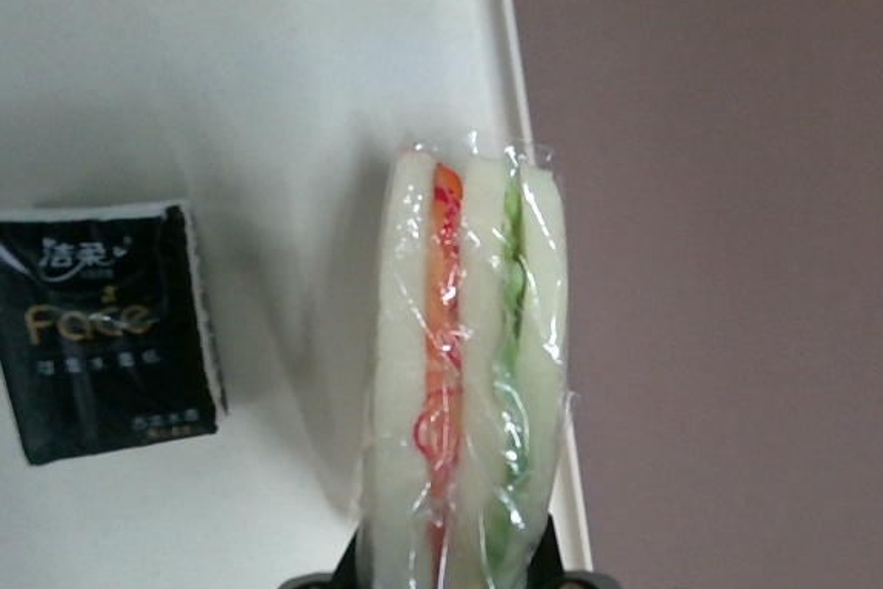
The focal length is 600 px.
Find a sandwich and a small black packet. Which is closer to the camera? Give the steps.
Sandwich: pixel (469, 412), depth: about 12.9 cm
Small black packet: pixel (111, 329), depth: about 17.1 cm
Depths: 12.9 < 17.1
Answer: sandwich
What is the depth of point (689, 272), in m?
0.26
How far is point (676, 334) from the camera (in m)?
0.26
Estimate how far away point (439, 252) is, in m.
0.14
